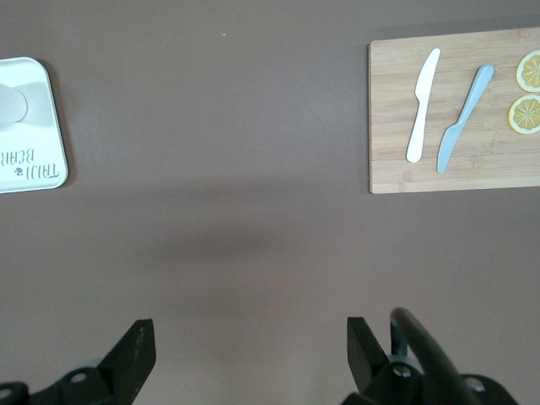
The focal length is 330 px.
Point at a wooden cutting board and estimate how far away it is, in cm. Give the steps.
Pixel: (494, 156)
Edges: (451, 35), (458, 189)
Size in the image = sqrt((458 - 451)**2 + (189 - 35)**2) = 154 px
Physical size ~ 23.9 cm
Distance from the camera = focal length * physical size / size in the image = 330 * 23.9 / 154 = 51.2 cm
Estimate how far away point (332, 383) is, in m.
0.62
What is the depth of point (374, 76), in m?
0.51
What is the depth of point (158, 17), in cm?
52.2
